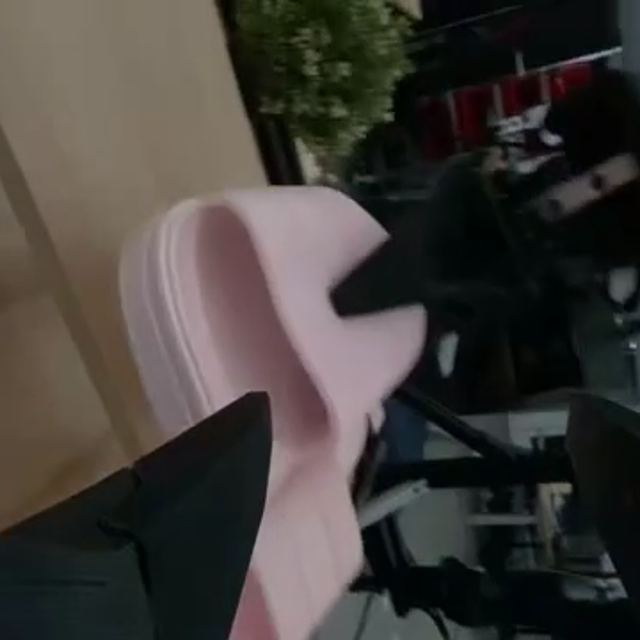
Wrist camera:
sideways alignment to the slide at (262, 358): Left by 46 millimetres.
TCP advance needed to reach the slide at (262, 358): 78 millimetres.
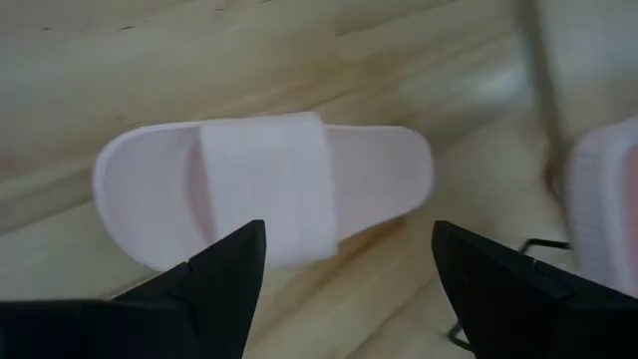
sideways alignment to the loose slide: Left by 41 millimetres.
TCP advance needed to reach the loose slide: 71 millimetres.
